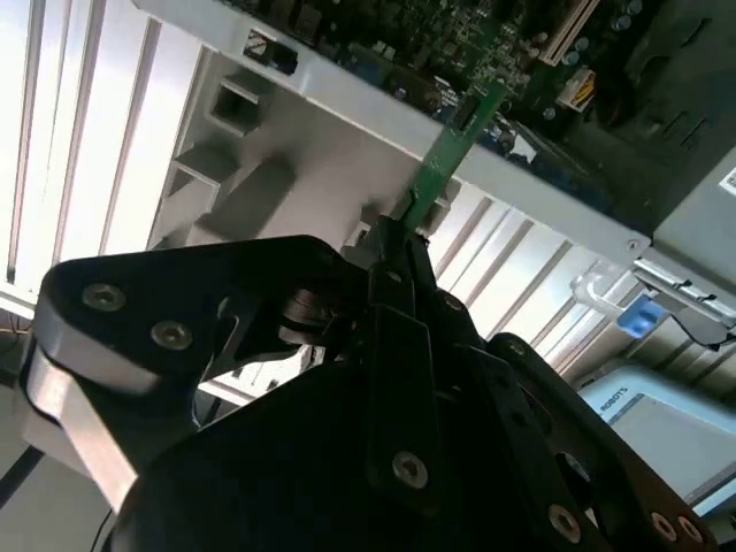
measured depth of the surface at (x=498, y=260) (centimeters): 39
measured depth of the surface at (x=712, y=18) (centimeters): 23
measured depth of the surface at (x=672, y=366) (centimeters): 43
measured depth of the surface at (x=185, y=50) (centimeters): 33
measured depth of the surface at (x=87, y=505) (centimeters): 159
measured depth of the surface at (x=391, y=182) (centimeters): 36
